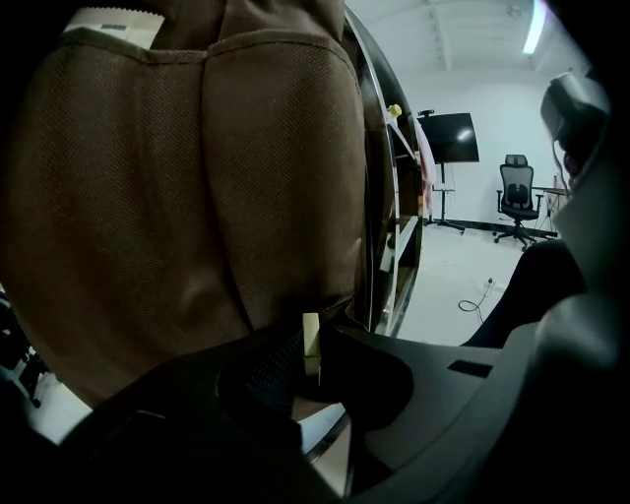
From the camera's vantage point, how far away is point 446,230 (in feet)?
6.389

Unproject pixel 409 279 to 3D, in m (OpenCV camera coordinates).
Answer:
(0.531, 0.160, 0.738)

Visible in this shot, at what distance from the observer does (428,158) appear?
2.285ft

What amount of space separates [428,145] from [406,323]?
1102mm

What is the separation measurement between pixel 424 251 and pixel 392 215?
1698 millimetres

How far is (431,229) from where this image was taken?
2063mm

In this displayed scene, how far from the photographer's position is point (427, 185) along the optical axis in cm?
78.5

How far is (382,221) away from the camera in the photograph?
156 millimetres

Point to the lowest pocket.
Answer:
(196, 196)

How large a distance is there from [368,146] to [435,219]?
3.137 m

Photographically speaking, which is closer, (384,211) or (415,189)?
(384,211)

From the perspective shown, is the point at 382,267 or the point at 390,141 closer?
the point at 390,141

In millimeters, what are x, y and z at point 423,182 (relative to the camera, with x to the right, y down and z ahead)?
(696, -430, 765)

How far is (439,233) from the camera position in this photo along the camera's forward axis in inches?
73.86

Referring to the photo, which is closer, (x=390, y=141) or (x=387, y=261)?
(x=390, y=141)

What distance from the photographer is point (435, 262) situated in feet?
3.905

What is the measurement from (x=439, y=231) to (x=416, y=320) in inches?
79.55

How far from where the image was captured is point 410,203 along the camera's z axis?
28.54 inches
